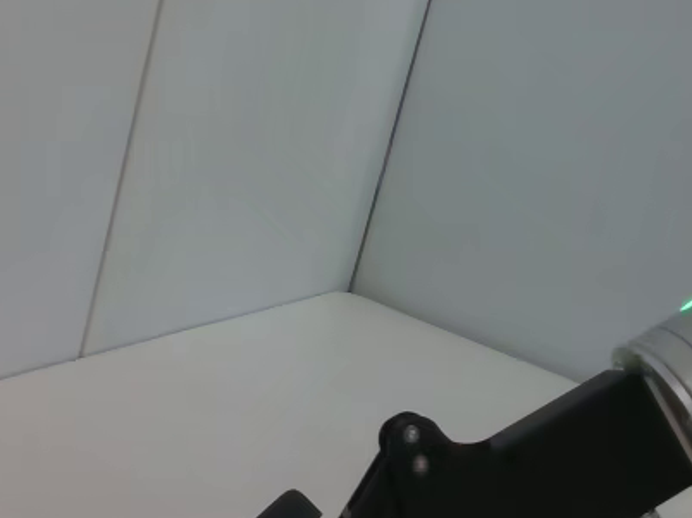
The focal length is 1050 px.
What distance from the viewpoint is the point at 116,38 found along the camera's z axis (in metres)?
0.594

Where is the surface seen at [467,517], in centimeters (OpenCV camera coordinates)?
(3.6, 7.7, 31.8)

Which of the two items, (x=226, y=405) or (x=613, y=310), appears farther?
(x=613, y=310)

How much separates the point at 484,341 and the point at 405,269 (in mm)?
100

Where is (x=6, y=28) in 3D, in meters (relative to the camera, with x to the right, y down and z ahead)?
(-0.169, -0.115, 0.522)

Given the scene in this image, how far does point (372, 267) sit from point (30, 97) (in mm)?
500

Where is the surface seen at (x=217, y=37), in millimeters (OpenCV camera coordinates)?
(-84, -145, 680)

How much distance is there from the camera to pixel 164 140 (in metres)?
0.668

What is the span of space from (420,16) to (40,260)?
1.559 feet

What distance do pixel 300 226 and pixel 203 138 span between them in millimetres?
193

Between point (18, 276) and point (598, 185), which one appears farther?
point (598, 185)

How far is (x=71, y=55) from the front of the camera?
568 mm

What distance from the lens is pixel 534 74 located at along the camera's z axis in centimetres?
91.3

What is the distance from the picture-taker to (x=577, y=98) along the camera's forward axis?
90.0 cm

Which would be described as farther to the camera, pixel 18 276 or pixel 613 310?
pixel 613 310

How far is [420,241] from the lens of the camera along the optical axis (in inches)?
38.54

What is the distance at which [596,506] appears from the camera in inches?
12.58

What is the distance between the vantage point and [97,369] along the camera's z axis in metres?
0.666

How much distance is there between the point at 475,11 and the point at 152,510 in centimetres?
57.4

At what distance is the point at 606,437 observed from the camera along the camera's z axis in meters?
0.322

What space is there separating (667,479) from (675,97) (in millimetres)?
605
